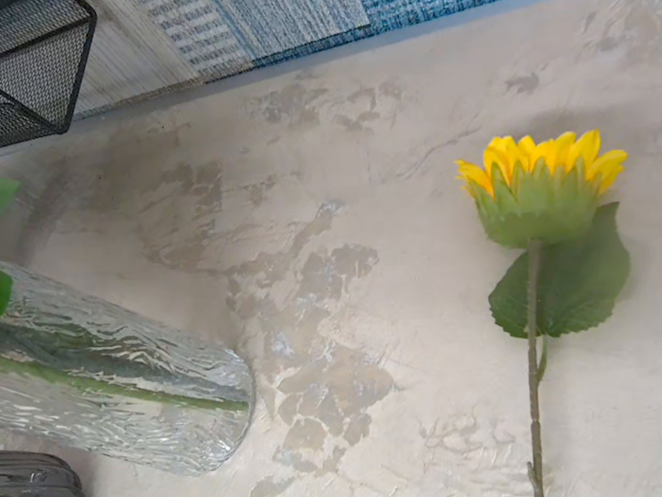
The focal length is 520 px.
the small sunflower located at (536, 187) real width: 0.051 m
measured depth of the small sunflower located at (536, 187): 0.270 m
